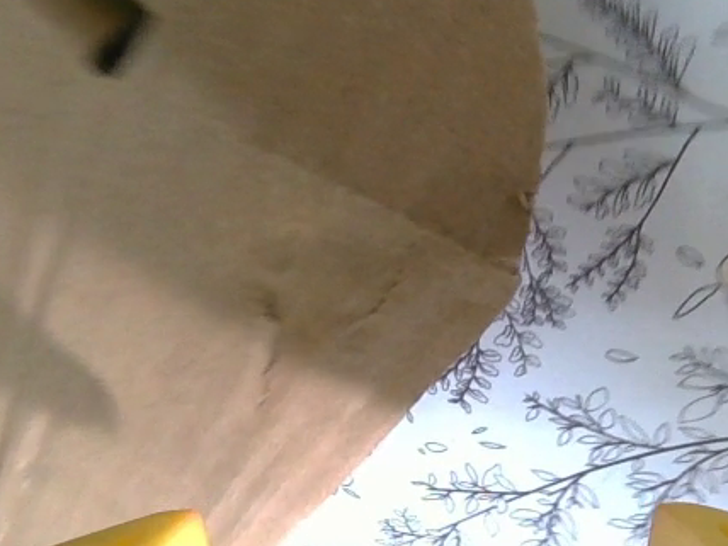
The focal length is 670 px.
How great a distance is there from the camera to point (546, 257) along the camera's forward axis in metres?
0.123

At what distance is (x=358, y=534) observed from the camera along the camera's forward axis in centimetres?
17.8

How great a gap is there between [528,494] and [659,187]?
7.6 cm

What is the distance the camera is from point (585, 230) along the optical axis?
0.385 ft

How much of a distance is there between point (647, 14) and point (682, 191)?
0.095ft

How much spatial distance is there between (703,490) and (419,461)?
63mm

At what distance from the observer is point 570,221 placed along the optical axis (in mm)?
118

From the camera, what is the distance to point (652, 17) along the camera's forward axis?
0.099 meters

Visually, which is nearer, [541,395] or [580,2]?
[580,2]

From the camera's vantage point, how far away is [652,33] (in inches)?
3.95

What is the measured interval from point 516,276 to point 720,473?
56 millimetres

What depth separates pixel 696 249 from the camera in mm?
110

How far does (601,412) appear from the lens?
0.130 m

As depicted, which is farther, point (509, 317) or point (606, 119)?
point (509, 317)

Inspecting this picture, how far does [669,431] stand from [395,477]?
67 mm

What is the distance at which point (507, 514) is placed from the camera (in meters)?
0.152

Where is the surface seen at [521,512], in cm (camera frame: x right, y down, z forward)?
(3.6, 5.6, 15.0)

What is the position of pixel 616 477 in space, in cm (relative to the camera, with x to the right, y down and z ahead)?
(5.3, 4.3, 13.5)

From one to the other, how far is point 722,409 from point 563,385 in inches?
1.17

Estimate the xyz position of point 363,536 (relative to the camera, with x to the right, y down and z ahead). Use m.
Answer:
(0.000, 0.071, 0.177)
